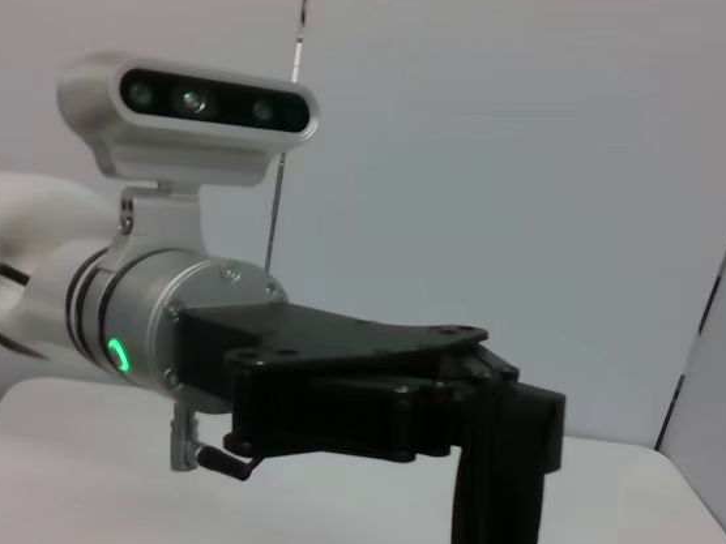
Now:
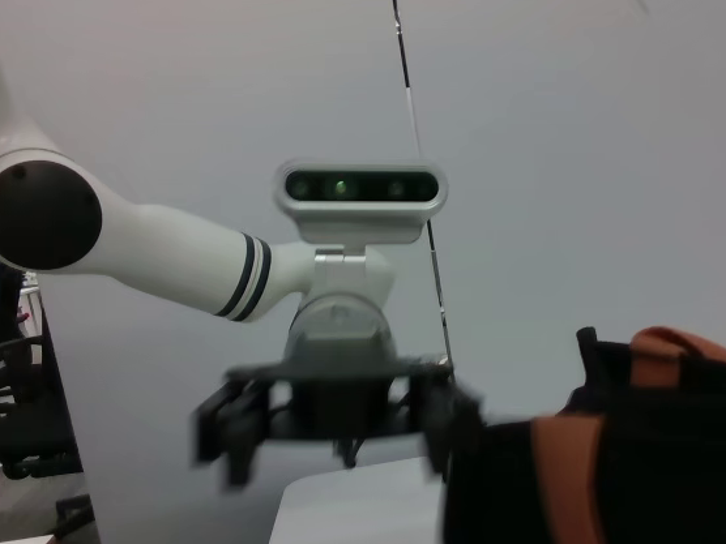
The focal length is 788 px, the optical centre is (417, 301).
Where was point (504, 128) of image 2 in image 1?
[396, 44]
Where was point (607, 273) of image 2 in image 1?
[459, 253]
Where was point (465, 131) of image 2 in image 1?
[347, 29]
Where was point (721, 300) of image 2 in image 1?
[567, 319]
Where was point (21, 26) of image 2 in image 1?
out of view
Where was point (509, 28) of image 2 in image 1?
out of view
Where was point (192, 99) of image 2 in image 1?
out of view
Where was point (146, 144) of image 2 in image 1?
out of view
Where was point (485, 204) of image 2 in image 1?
[345, 128]
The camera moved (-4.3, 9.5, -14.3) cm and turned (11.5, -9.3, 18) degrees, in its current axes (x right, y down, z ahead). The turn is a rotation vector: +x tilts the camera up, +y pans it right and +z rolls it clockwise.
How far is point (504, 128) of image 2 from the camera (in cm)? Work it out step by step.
Same point in image 1: (396, 44)
Lens distortion: small
With the camera's turn undone = (396, 44) rotated by (-11.5, 9.3, -18) degrees = (470, 206)
Shift in y = 206 - 128 = 78 px
Pixels from centre = 206 - 301 = -95 px
Depth = (focal length * move down - pixels from centre * move ahead) / shift = (788 * 9.5 - (-95) * (-14.3)) / 78 = (7486 - 1358.5) / 78 = 6127.5 / 78 = 78.6 cm
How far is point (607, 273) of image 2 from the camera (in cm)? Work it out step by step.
Same point in image 1: (459, 253)
Lens distortion: small
With the camera's turn undone = (459, 253) rotated by (-11.5, 9.3, -18) degrees = (596, 379)
Shift in y = 379 - 273 = 106 px
Pixels from centre = 379 - 301 = 78 px
Depth = (focal length * move down - pixels from centre * move ahead) / shift = (788 * 9.5 - 78 * (-14.3)) / 106 = (7486 - (-1115.4)) / 106 = 8601.4 / 106 = 81.1 cm
